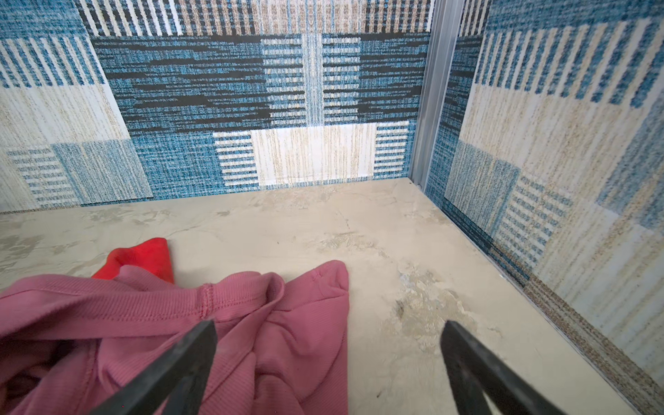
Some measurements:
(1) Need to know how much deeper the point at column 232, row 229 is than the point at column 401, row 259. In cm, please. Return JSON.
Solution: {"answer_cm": 5.9}
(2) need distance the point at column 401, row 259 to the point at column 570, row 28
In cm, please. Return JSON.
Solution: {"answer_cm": 29.1}
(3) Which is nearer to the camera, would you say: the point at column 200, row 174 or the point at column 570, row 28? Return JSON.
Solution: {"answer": "point at column 570, row 28"}
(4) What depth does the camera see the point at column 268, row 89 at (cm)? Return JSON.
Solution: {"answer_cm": 42.6}
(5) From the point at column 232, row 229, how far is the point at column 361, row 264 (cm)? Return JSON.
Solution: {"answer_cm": 20.9}
